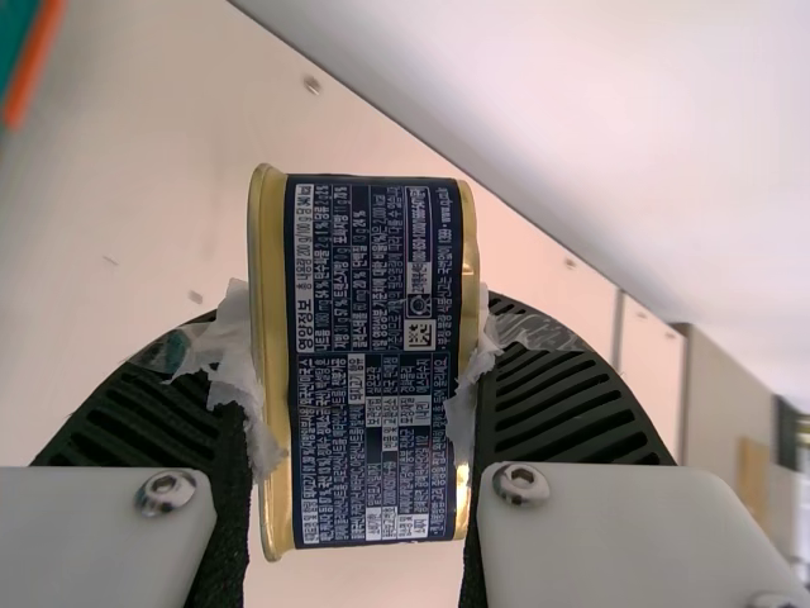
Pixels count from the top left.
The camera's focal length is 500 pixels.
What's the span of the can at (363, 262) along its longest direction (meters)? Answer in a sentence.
Judging from the image, the can at (363, 262) is about 0.081 m long.
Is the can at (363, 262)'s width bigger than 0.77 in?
yes
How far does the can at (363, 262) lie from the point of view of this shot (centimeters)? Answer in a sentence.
From the viewpoint of this photo, the can at (363, 262) is 10.2 cm away.
